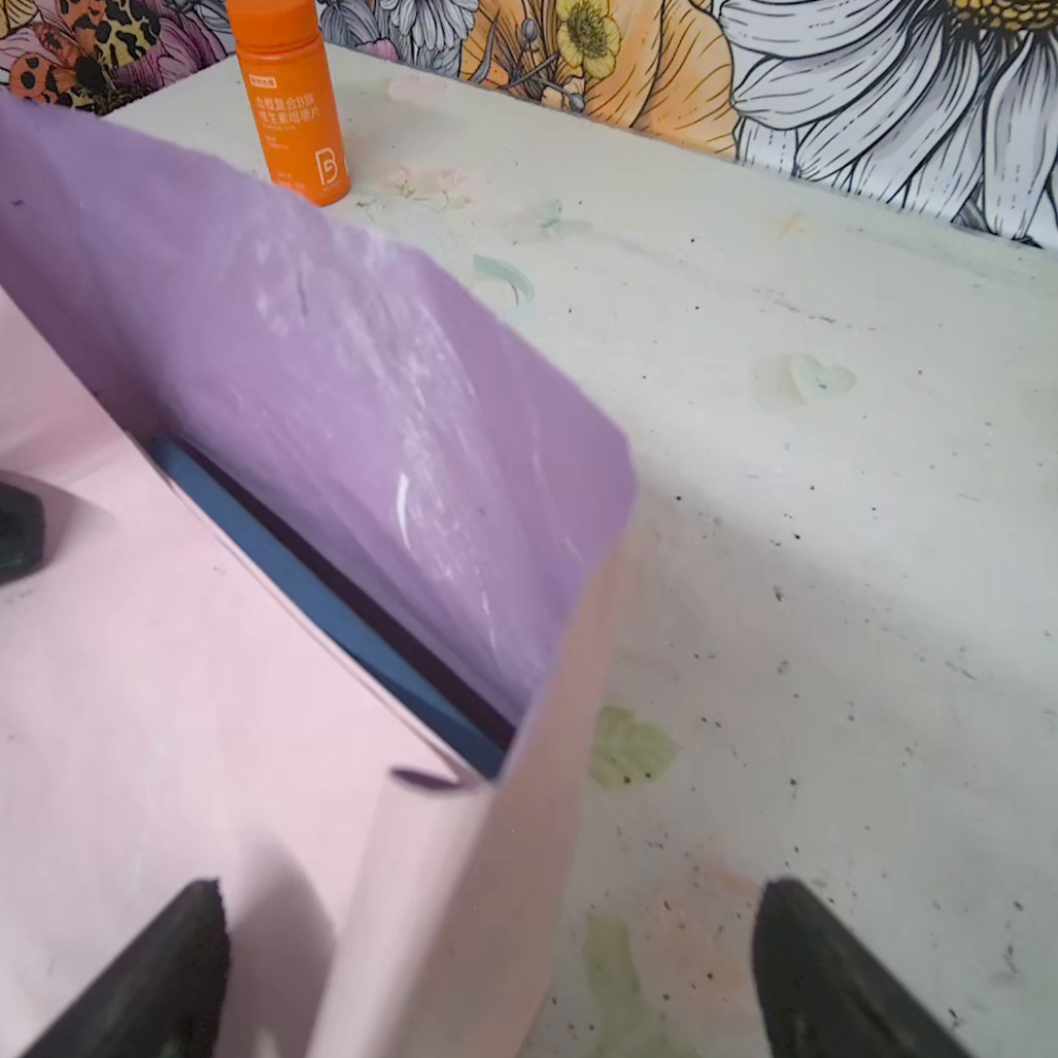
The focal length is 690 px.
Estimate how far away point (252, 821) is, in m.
0.104
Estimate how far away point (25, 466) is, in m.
0.138
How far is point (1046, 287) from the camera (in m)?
0.392
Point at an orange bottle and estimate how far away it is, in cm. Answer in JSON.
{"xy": [275, 18], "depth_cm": 39.3}
